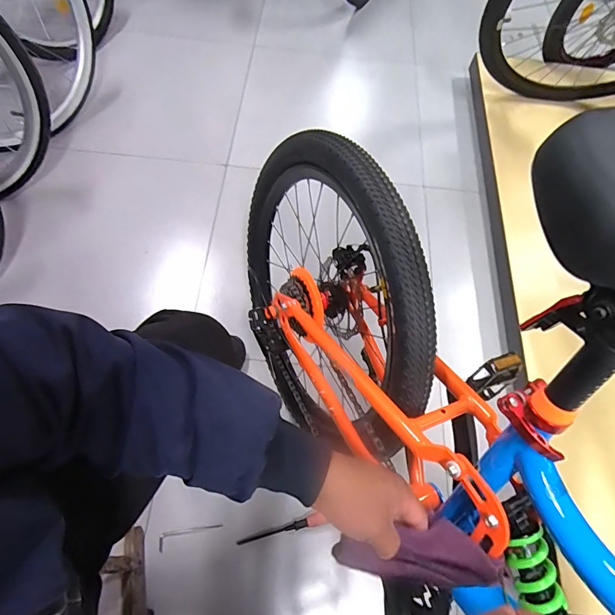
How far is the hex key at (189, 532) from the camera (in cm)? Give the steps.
Edge pixels: (158, 550), (222, 524)
Real size ≈ 13.3 cm
Size in the image = sqrt((222 - 158)^2 + (550 - 524)^2) = 69 px
Focal length ≈ 400 px
Distance = focal length * real size / size in the image = 400 * 13.3 / 69 = 77.1 cm
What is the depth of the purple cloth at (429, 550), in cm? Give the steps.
Edge pixels: (333, 546), (504, 575)
Real size ≈ 17.6 cm
Size in the image = sqrt((504 - 333)^2 + (575 - 546)^2) = 173 px
Distance = focal length * real size / size in the image = 400 * 17.6 / 173 = 40.7 cm
